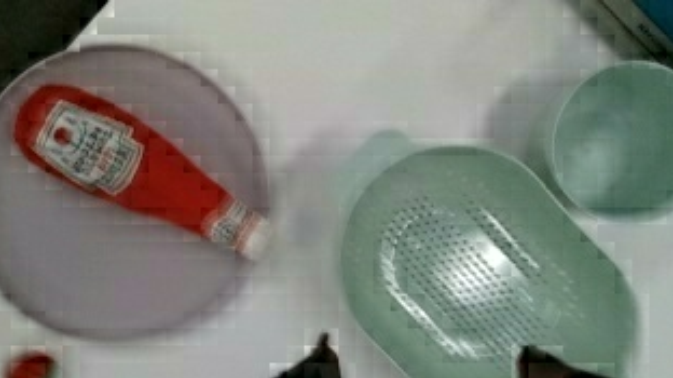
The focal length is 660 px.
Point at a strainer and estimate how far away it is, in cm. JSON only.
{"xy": [477, 275], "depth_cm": 53.7}
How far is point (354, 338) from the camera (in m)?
0.573
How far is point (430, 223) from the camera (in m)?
0.536
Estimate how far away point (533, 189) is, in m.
0.517
